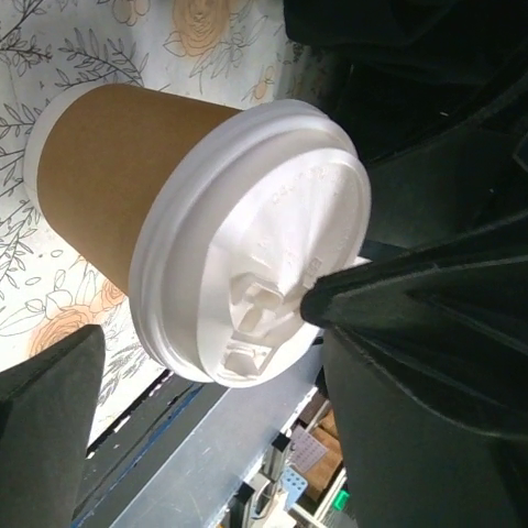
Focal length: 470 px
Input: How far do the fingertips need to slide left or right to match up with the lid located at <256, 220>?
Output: 11 millimeters to the right
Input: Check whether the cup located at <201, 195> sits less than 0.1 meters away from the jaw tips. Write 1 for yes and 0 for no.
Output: 1
